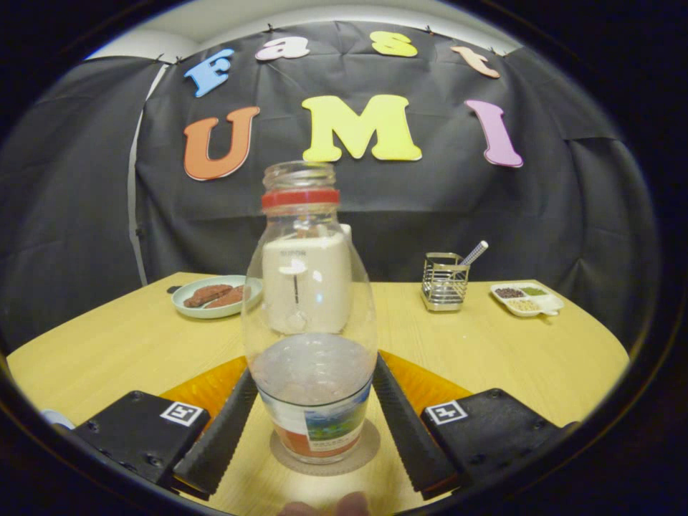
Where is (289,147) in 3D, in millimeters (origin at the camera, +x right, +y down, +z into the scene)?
(-153, -384, 620)

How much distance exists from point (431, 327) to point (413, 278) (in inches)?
11.78

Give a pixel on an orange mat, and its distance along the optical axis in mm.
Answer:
[208,387], 85 mm

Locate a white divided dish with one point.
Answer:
(526, 297)

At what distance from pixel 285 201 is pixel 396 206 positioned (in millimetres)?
550

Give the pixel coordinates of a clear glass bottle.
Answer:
(309, 315)

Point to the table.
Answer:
(537, 358)

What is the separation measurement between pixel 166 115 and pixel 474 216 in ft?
4.218

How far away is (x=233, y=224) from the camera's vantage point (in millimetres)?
665

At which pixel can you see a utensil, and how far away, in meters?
[445,281], 0.393 meters

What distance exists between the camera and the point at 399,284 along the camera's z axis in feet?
1.745

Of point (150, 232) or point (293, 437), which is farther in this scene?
point (150, 232)

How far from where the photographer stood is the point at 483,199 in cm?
56.8

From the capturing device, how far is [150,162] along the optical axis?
654mm

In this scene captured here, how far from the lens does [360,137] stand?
591 mm

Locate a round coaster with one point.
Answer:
(362, 453)

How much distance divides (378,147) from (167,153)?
2.654ft

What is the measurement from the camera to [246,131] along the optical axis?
0.630 metres

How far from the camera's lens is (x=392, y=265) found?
0.626 metres

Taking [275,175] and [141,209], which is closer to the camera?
[275,175]

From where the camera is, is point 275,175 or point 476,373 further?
point 476,373

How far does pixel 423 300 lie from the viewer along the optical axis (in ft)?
1.390

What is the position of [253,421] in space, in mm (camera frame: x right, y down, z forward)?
(-80, 178, 158)
